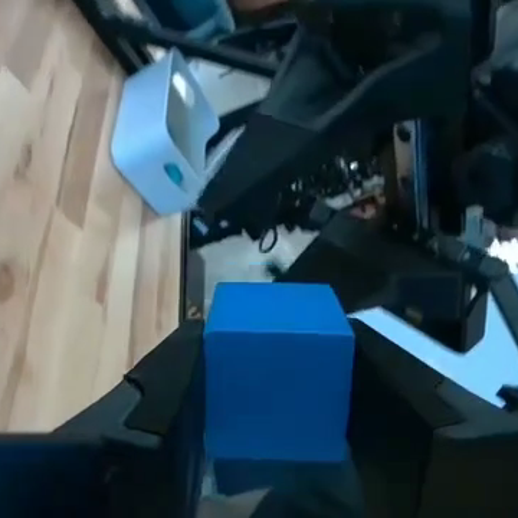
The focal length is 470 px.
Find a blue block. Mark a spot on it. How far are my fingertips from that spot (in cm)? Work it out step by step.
Where the fingertips would meet: at (272, 345), depth ≈ 11.0 cm
Blue block: at (278, 335), depth ≈ 9.0 cm
Ahead = object depth − fingertip depth = 9.0 − 11.0 = -2.0 cm
Right of the fingertips ≈ -0.1 cm
Down from the fingertips ≈ -0.5 cm
Straight-line distance = √(ahead² + right² + down²) = √((-2.0)² + (-0.1)² + (-0.5)²) = 2.1 cm
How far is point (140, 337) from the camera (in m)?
0.504
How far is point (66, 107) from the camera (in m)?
0.501
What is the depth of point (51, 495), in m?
0.035
